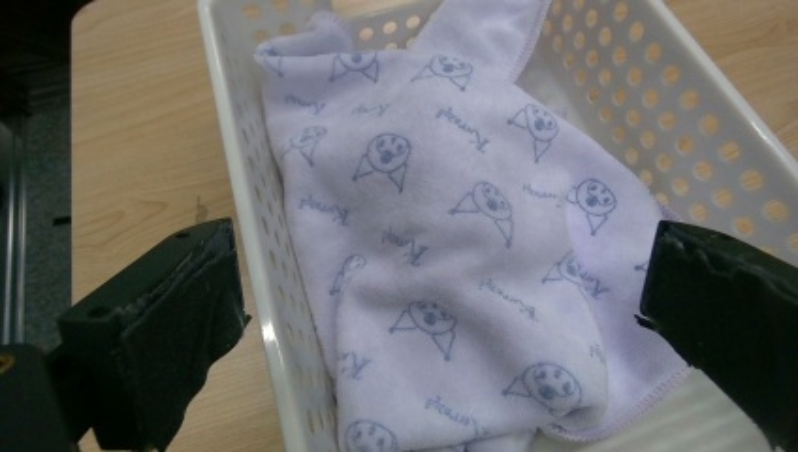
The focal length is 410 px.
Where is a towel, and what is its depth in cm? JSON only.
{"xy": [473, 221], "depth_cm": 16.3}
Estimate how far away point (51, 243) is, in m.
0.90
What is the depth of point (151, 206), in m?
0.24
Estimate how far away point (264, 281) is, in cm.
14.2
